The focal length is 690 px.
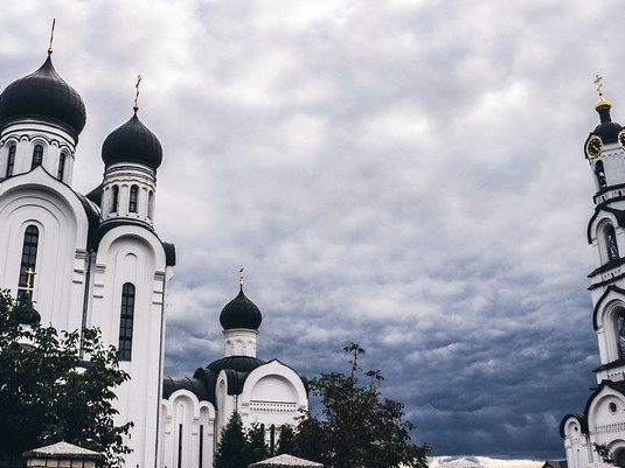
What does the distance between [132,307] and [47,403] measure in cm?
1692

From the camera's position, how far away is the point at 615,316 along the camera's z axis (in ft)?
112

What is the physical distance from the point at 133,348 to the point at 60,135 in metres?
9.93

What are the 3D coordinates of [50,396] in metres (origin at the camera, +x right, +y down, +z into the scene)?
(-4.23, 2.63, 10.88)

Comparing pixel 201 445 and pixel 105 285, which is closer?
pixel 105 285

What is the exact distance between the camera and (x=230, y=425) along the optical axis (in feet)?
94.4

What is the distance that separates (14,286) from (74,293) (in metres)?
2.18

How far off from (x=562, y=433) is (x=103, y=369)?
2893 centimetres

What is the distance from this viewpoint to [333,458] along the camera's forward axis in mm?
15765

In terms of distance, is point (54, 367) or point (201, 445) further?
point (201, 445)

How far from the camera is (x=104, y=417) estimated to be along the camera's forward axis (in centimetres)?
1277

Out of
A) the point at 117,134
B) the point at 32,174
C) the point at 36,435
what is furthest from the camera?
the point at 117,134

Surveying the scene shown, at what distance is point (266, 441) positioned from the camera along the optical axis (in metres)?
30.7

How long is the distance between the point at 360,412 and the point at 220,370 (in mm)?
19869

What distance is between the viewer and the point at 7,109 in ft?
95.2

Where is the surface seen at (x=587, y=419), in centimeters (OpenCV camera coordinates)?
(1277, 869, 3331)

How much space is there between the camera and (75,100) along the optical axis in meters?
29.9

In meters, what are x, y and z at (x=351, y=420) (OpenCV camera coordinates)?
(0.86, 4.25, 15.77)

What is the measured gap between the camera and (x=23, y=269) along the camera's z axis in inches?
1014

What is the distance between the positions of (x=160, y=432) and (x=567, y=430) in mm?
20074

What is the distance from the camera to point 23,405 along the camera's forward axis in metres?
10.7

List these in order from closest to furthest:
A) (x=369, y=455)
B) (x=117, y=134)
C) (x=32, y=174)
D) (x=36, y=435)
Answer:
(x=36, y=435) → (x=369, y=455) → (x=32, y=174) → (x=117, y=134)

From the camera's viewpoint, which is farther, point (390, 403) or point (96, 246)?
point (96, 246)
